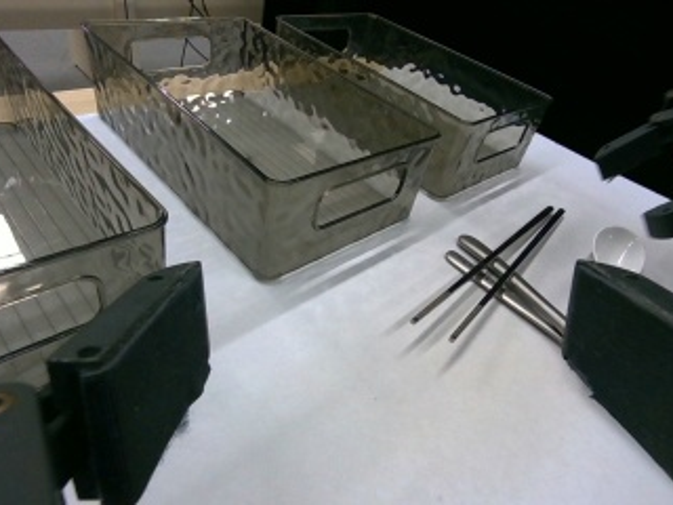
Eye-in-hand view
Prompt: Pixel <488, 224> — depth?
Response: 39.2 cm

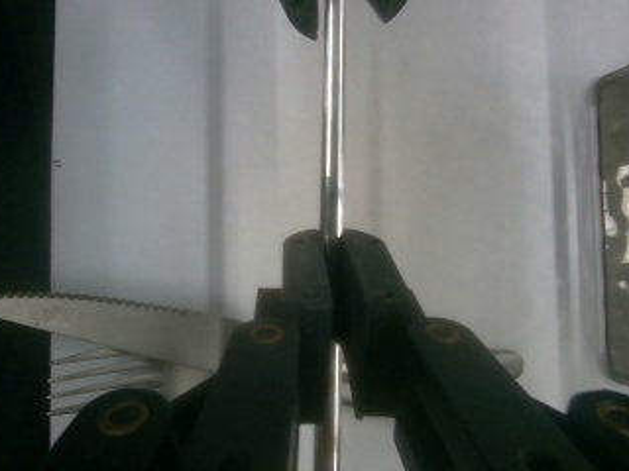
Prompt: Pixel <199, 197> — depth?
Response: 16.7 cm

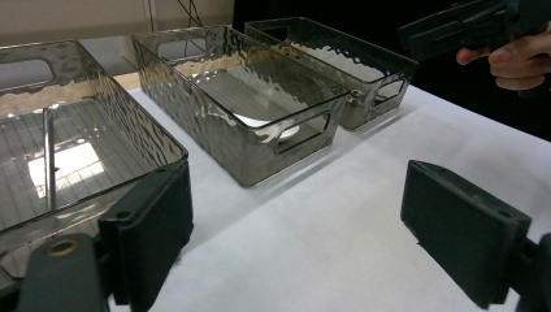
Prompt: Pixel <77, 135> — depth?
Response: 31.6 cm

